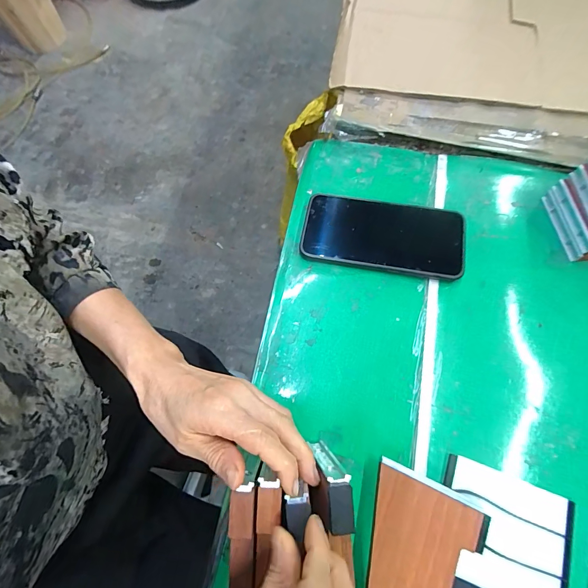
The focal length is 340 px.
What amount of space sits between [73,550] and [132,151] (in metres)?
1.282

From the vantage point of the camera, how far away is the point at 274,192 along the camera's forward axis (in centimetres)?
119.4

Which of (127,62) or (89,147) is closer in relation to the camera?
(89,147)

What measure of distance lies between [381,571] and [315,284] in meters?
0.236

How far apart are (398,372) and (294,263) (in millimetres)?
146

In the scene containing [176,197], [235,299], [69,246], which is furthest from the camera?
[176,197]

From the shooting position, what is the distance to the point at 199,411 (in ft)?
0.733

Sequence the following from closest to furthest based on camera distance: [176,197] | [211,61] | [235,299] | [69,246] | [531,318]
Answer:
1. [69,246]
2. [531,318]
3. [235,299]
4. [176,197]
5. [211,61]

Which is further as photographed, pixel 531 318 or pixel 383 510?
pixel 531 318

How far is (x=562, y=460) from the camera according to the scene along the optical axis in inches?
11.28

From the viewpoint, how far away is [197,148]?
1276 mm

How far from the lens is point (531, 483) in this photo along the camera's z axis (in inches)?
11.06

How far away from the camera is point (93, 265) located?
0.298 m

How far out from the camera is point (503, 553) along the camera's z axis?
0.263 metres

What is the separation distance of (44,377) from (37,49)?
1857 mm

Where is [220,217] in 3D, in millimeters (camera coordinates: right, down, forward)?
(-250, -263, 1175)

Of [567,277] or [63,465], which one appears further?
[567,277]

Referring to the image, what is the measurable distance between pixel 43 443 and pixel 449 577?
0.287 m

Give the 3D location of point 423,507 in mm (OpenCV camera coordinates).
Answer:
(98, 162, 260)

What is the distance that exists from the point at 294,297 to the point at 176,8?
1861 mm

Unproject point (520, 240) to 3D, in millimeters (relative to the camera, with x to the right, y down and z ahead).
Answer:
(239, -56, 361)

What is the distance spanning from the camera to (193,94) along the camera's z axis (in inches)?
56.45

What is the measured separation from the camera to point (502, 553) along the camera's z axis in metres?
0.262
